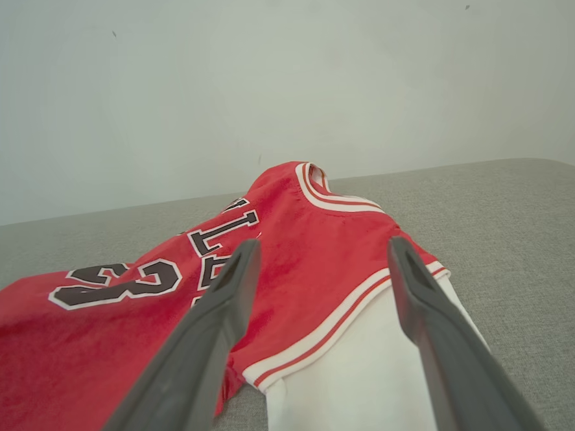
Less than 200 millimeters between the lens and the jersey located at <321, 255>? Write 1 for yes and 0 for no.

0

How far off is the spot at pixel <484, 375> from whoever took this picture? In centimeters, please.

6 centimeters

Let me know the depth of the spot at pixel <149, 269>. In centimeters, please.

27 centimeters

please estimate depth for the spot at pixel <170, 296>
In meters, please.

0.25 meters

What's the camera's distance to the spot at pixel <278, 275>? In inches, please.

10 inches

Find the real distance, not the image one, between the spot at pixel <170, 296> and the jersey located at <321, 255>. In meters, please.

0.12 meters

